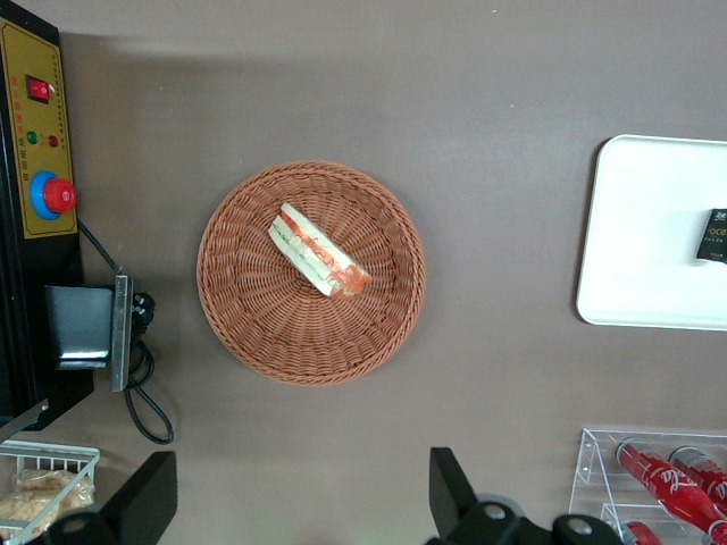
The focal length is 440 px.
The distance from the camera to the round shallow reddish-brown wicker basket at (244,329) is 23.7 inches.
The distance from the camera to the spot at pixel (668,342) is 25.6 inches.
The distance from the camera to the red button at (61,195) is 21.2 inches.
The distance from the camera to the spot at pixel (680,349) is 25.7 inches.
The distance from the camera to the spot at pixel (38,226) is 20.1 inches.
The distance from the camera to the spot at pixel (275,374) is 23.4 inches.
